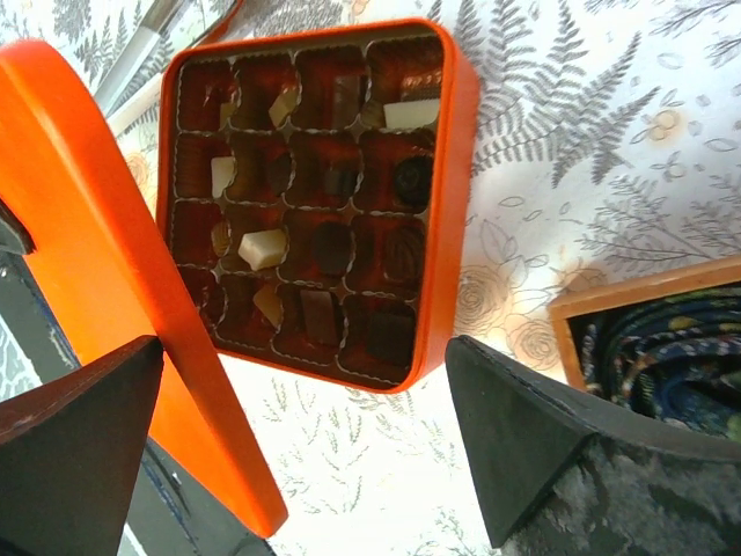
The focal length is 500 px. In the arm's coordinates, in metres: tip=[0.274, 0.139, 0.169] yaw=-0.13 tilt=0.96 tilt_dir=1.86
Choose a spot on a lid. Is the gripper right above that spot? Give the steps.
Lid: at (14, 103)
Spot straight below the gripper: (418, 314)
Error right in the image ~ -0.045 m
Error up in the image ~ 0.063 m
Image right, in the arm's axes = (cos(yaw), sin(yaw)) = (cos(-0.13), sin(-0.13)) = (0.992, -0.130)
Image up, in the arm's axes = (-sin(yaw), cos(yaw)) = (0.130, 0.992)
Move = error right * image right + error up * image up = -0.045 * (0.992, -0.130) + 0.063 * (0.130, 0.992) = (-0.036, 0.068) m
Target = tip + move = (0.274, 0.139) + (-0.036, 0.068) = (0.238, 0.207) m
Distance to move = sqrt((-0.036)**2 + 0.068**2) = 0.077 m
Lined up (within 0.02 m)? 0.077 >= 0.02, so no
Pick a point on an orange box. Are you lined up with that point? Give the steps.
Orange box: at (239, 83)
Spot straight below the gripper: (418, 314)
Error right in the image ~ -0.115 m
Error up in the image ~ 0.135 m
Image right, in the arm's axes = (cos(yaw), sin(yaw)) = (cos(-0.13), sin(-0.13)) = (0.992, -0.130)
Image up, in the arm's axes = (-sin(yaw), cos(yaw)) = (0.130, 0.992)
Move = error right * image right + error up * image up = -0.115 * (0.992, -0.130) + 0.135 * (0.130, 0.992) = (-0.097, 0.149) m
Target = tip + move = (0.274, 0.139) + (-0.097, 0.149) = (0.177, 0.288) m
Distance to move = sqrt((-0.097)**2 + 0.149**2) = 0.178 m
Lined up (within 0.02 m)? 0.178 >= 0.02, so no
